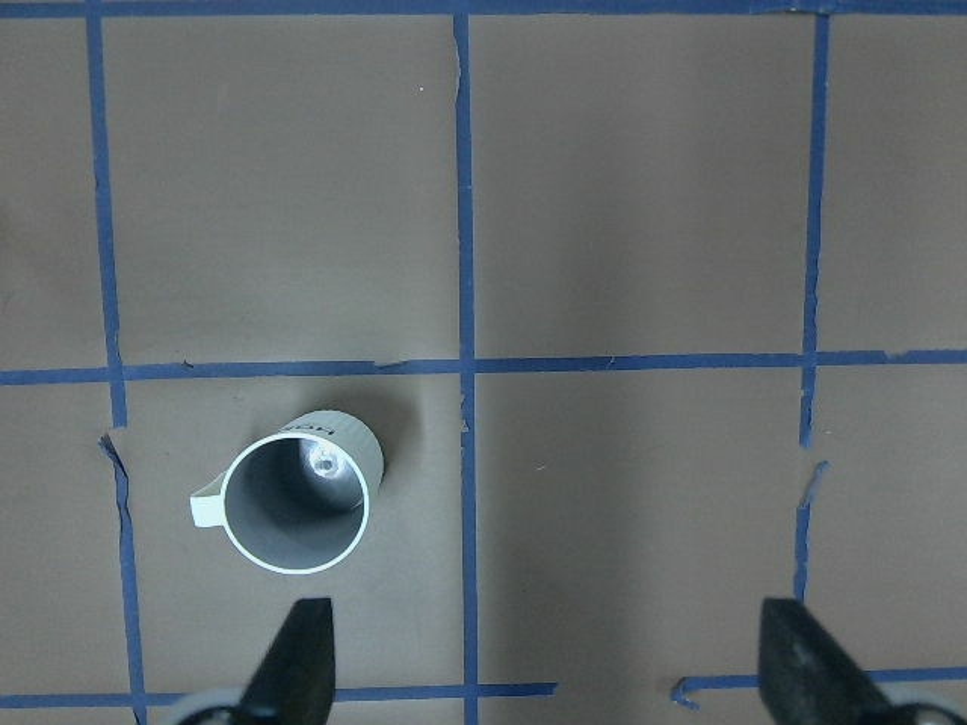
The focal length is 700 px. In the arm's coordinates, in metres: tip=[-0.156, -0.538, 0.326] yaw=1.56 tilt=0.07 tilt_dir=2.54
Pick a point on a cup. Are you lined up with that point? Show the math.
Cup: at (290, 502)
Going straight down, the gripper lands at: (491, 420)
Error right in the picture ≈ -0.140 m
Error up in the picture ≈ -0.052 m
Picture right, in the arm's axes = (cos(yaw), sin(yaw)) = (cos(1.56), sin(1.56)) = (0.011, 1.000)
Picture up, in the arm's axes = (-sin(yaw), cos(yaw)) = (-1.000, 0.011)
Move = error right × picture right + error up × picture up = -0.140 × (0.011, 1.000) + (-0.052) × (-1.000, 0.011) = (0.050, -0.141) m
Target = tip + move = (-0.156, -0.538) + (0.050, -0.141) = (-0.106, -0.679) m
Length of the move = √(0.050² + (-0.141)²) = 0.150 m
Lined up (within 0.02 m)? 0.150 ≥ 0.02, so no
